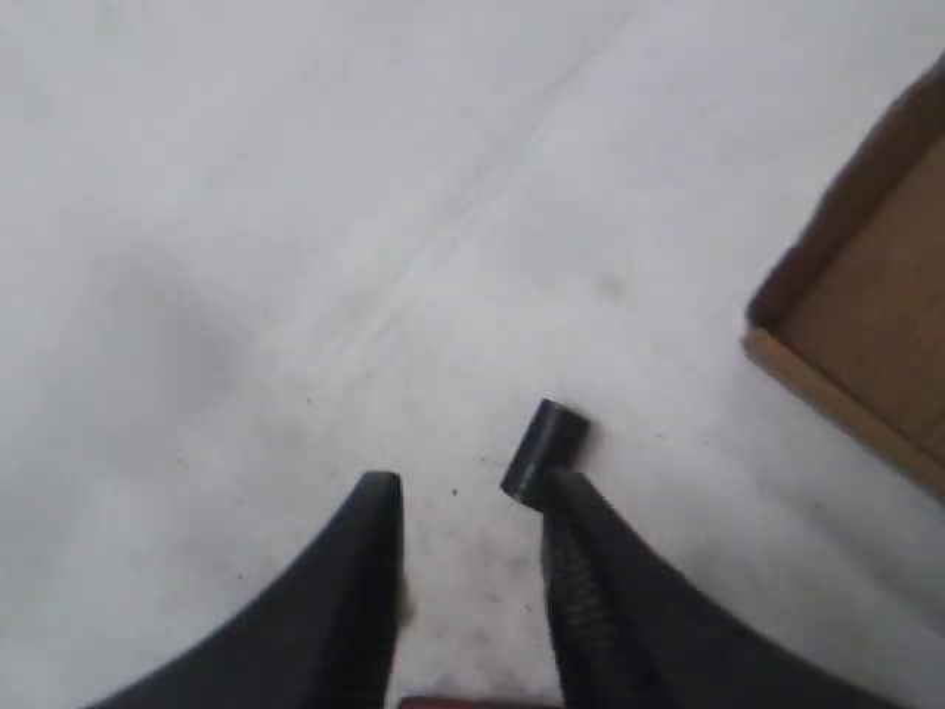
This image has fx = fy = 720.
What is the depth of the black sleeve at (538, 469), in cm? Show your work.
Actual span ≈ 3.4 cm
Opposite edges: (522, 504), (569, 407)
Span in pixels = √((569 - 522)² + (504 - 407)²) = 108 px
Depth = focal length × actual span / span in pixels = 720 × 3.4 / 108 = 22.7 cm
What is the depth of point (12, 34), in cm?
37.1
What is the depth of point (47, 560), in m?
0.303
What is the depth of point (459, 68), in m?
0.286
